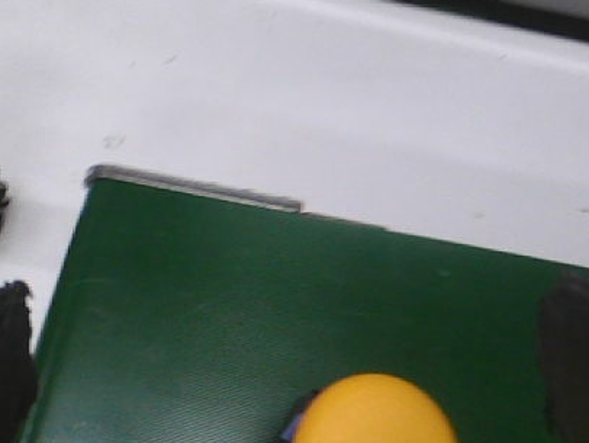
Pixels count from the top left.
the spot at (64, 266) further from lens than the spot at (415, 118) no
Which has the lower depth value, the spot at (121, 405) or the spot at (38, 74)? spot at (121, 405)
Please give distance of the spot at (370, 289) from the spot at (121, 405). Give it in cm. 9
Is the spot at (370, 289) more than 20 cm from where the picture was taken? yes
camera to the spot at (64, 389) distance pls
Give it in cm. 22
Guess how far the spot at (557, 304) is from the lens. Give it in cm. 10
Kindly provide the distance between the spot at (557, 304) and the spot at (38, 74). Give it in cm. 30
